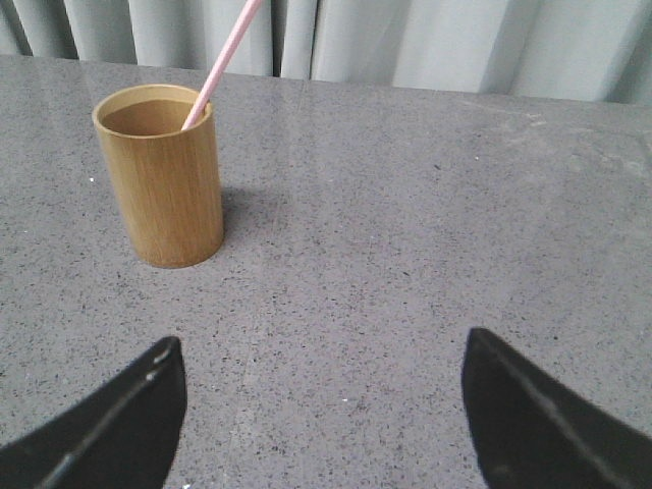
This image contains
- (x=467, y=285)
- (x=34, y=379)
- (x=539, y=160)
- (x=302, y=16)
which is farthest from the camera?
(x=302, y=16)

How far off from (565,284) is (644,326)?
0.064 m

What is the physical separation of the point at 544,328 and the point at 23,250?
43.2 centimetres

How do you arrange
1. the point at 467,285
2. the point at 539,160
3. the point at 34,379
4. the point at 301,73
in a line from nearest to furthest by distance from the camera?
the point at 34,379, the point at 467,285, the point at 539,160, the point at 301,73

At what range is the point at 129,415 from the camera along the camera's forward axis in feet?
0.271

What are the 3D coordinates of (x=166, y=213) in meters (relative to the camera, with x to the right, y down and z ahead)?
(-0.117, -0.015, 0.378)

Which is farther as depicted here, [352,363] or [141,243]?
[141,243]

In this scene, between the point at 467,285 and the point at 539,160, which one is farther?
the point at 539,160

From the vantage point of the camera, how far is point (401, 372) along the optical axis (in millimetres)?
360

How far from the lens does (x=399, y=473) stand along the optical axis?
1.010 feet

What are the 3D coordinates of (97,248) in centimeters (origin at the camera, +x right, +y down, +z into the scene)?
(-19.4, 1.3, 43.4)

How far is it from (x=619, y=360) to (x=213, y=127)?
0.349 metres

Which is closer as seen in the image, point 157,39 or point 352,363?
point 352,363

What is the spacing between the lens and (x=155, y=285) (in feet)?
1.332

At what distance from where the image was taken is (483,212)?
1.646ft

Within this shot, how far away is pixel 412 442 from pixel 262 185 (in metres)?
0.291

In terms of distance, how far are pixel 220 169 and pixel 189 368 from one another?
0.791ft

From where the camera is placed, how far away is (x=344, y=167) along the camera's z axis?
548mm

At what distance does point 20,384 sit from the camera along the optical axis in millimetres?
337

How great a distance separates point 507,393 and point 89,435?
0.227ft

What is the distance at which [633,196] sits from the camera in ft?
1.758

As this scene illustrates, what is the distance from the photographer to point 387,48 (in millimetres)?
699

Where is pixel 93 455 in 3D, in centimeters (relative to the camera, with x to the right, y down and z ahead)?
(-3.2, 3.1, 7.0)
